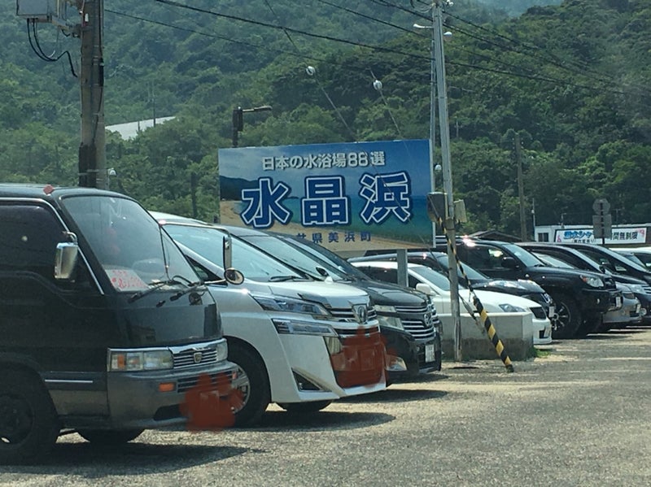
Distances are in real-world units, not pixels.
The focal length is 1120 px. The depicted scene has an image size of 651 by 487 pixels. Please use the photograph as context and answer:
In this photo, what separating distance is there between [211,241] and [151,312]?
11.0ft

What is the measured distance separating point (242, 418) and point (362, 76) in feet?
178

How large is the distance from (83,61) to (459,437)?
8543 mm

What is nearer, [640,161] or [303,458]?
[303,458]

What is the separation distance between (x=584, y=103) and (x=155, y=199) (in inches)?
1211

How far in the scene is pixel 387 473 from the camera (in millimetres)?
7664

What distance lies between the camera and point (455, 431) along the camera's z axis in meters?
9.55

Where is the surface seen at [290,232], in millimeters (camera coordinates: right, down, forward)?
(-640, -211, 20641)

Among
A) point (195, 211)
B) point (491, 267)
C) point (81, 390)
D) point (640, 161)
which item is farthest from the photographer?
point (640, 161)

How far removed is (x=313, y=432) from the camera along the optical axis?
31.9 ft

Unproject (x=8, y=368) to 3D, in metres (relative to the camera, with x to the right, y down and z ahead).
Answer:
(-2.26, 0.90, 7.97)

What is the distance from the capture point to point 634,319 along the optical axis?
77.9 feet

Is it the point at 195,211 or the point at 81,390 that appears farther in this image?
the point at 195,211

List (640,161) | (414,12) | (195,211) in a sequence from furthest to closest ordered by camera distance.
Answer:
1. (640,161)
2. (195,211)
3. (414,12)

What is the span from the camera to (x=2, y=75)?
66188 millimetres

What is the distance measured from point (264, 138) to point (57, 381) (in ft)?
167

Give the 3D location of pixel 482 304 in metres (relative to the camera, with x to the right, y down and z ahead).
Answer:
(2.43, 0.95, 17.30)

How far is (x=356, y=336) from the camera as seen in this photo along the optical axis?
33.7ft

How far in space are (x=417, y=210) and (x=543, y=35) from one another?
52920 millimetres

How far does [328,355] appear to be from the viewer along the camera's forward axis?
33.0 ft

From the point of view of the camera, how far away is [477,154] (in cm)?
7094

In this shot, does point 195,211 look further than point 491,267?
Yes

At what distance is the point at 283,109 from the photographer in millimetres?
63531
